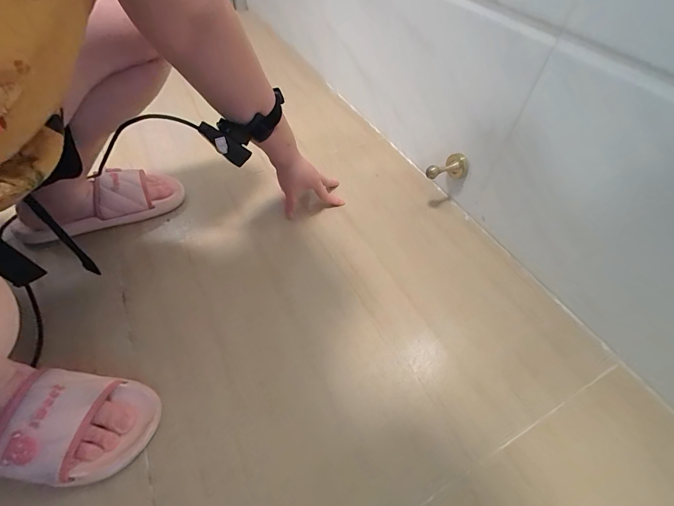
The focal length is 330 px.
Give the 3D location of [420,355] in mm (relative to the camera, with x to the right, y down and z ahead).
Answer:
(114, 141, 451)

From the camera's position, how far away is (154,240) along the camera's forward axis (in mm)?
568

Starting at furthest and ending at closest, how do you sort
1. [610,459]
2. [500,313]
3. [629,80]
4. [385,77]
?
[385,77] > [500,313] > [610,459] > [629,80]

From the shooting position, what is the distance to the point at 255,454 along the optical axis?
14.49 inches

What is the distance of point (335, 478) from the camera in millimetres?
359

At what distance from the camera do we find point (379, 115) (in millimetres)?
745

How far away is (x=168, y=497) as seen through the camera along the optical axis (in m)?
0.346

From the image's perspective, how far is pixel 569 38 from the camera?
1.173 ft

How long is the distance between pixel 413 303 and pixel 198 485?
1.139 ft

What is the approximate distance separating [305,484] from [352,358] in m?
0.151

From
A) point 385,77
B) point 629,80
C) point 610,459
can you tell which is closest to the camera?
point 629,80

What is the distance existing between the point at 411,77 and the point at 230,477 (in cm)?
67.4

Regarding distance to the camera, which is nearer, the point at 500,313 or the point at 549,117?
the point at 549,117

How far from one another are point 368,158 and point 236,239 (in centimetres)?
35.5

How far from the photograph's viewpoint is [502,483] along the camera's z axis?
1.196 ft

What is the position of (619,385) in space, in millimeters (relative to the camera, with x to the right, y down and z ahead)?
(377, 177, 439)

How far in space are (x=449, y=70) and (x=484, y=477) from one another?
57.6cm

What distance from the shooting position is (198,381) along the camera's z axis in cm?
42.1

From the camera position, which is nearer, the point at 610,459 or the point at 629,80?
the point at 629,80

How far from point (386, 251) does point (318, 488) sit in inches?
13.65

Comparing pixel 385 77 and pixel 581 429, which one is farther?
pixel 385 77

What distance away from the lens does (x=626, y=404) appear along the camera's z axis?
42.4 centimetres

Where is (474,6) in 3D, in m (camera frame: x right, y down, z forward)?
(0.191, -0.343, 0.457)
